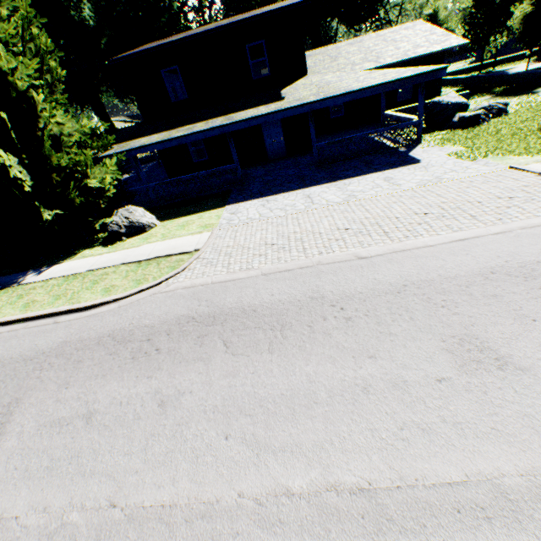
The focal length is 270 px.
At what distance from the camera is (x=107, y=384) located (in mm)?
4926

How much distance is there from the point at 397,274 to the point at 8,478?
7.25 m

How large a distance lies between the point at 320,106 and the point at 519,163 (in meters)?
7.66

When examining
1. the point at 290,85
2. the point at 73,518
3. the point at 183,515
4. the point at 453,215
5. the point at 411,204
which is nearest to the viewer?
the point at 183,515

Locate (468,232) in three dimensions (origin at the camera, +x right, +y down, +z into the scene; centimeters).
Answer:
(461, -89, 629)

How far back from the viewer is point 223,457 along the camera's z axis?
347cm

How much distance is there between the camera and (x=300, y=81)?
14.8 metres

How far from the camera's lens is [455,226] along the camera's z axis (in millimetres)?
6578

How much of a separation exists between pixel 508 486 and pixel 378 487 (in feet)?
4.05

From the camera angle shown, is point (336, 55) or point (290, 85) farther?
point (336, 55)

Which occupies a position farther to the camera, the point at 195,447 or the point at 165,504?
the point at 195,447

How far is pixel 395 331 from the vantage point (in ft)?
14.7

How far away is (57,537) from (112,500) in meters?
0.62

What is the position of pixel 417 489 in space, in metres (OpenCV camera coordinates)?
(1.52, 2.27, 2.80)

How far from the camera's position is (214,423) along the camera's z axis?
152 inches

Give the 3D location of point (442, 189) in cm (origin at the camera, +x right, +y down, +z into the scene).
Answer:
(537, -252, 844)

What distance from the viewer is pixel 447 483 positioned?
2795 millimetres

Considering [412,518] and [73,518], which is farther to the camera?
[73,518]

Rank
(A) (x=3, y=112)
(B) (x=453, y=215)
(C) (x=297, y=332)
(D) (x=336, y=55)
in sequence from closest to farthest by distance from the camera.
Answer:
1. (C) (x=297, y=332)
2. (B) (x=453, y=215)
3. (A) (x=3, y=112)
4. (D) (x=336, y=55)

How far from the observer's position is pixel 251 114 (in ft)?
40.7

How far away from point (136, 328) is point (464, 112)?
1871cm

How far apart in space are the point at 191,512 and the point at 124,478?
1099mm

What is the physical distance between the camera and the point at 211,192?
14539 mm
